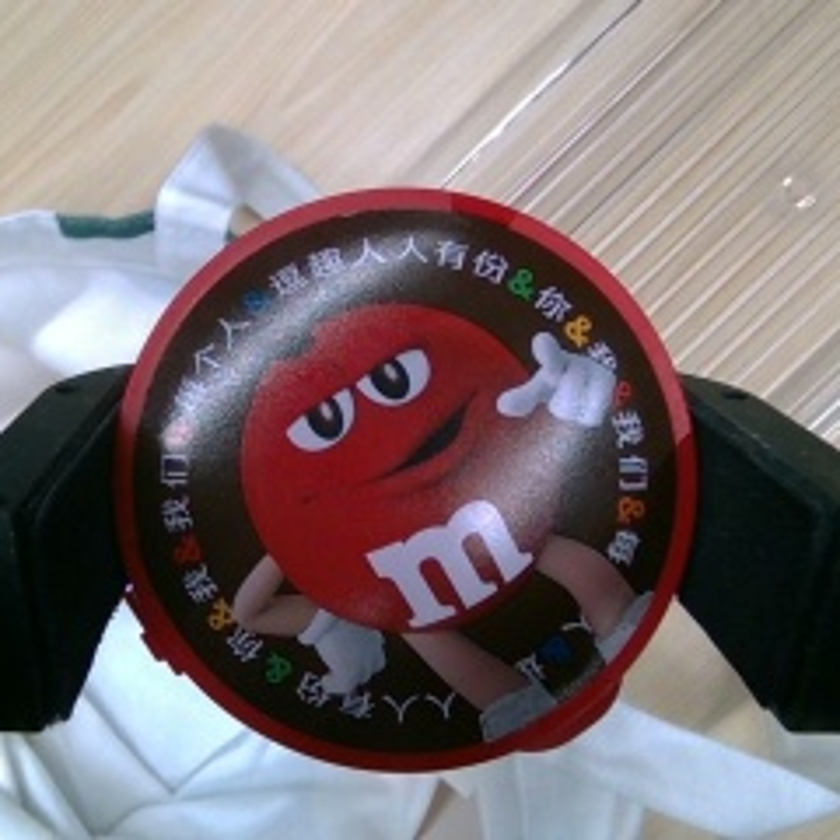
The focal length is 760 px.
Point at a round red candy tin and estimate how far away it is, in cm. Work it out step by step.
Position in the image: (407, 442)
Edges: (406, 190), (406, 768)
Apparent size = 768 − 190 = 578 px
Actual size ≈ 5.7 cm
Depth = focal length × actual size / apparent size = 760 × 5.7 / 578 = 7.5 cm
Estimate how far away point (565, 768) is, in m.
0.267
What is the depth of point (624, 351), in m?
0.074
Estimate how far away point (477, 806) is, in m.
0.279
